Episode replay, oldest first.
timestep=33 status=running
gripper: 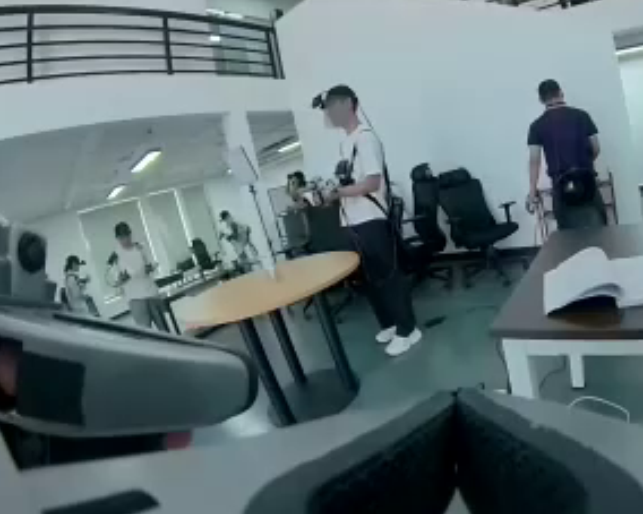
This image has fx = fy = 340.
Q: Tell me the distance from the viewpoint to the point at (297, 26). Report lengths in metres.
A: About 4.42 meters from the camera.
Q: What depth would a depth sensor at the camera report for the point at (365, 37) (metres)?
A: Approximately 3.71 meters.
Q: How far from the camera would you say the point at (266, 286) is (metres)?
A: I'd estimate 1.87 meters.
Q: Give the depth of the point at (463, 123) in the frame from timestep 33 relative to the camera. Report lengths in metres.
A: That's 3.17 meters.
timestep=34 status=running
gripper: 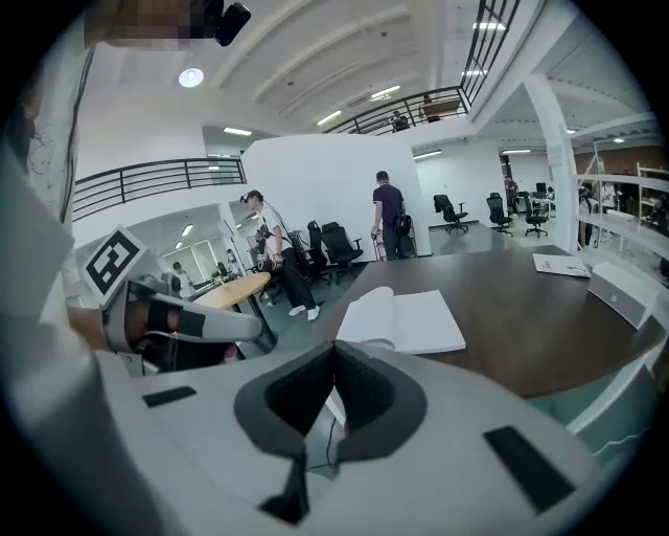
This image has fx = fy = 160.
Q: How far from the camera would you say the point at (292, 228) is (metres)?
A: About 3.79 meters from the camera.
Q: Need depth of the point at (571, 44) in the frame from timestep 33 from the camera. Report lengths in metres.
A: I'd estimate 2.16 meters.
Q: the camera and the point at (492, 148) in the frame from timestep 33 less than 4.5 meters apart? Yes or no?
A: Yes.
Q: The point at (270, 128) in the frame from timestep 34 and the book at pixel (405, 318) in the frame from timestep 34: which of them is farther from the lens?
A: The point at (270, 128) in the frame from timestep 34, by depth.
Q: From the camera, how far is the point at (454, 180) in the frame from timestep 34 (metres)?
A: About 3.83 meters from the camera.
